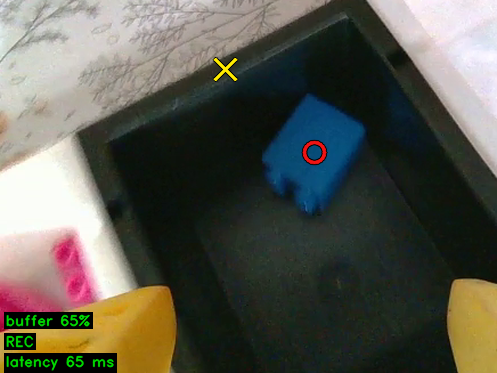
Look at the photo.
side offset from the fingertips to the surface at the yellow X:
left by 0.031 m
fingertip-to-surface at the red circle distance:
0.107 m
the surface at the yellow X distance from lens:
0.164 m
